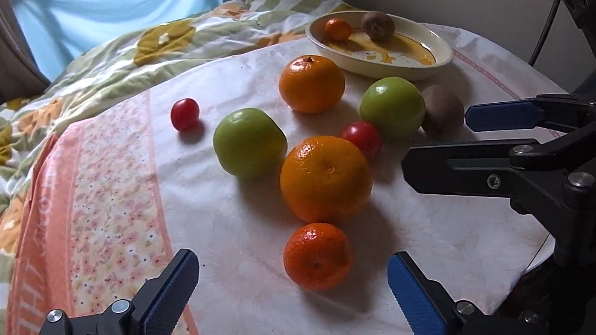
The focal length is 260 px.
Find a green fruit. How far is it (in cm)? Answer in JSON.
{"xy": [249, 143], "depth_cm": 17.2}
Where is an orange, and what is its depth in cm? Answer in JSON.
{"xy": [325, 180], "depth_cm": 14.7}
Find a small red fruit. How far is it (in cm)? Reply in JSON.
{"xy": [360, 134], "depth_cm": 19.2}
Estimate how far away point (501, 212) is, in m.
0.166
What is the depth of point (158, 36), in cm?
76.5
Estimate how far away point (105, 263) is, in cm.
16.1
